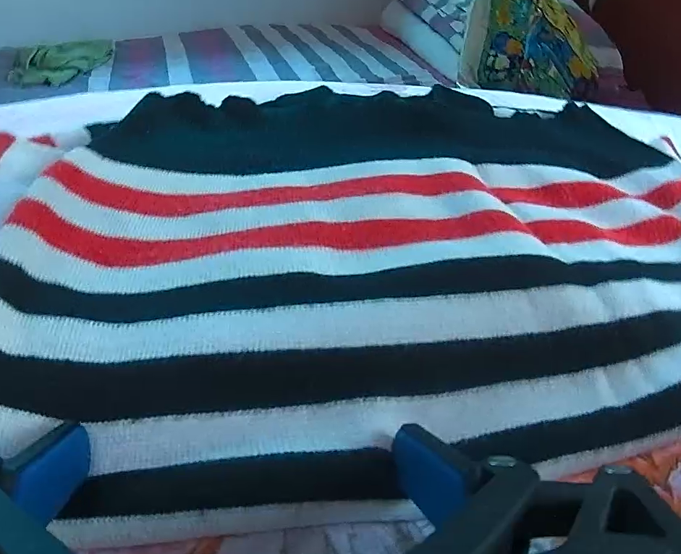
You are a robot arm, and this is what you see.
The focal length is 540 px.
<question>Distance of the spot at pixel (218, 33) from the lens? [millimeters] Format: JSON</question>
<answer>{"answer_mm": 1469}</answer>
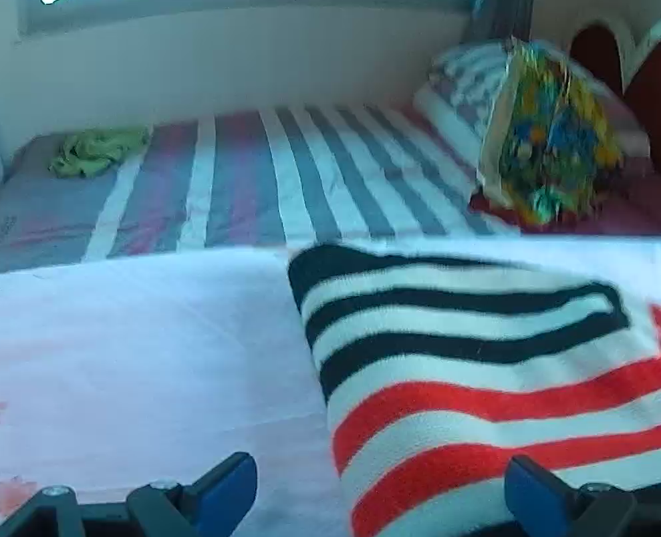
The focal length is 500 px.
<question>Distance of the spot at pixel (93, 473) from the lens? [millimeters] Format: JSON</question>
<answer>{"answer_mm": 185}</answer>
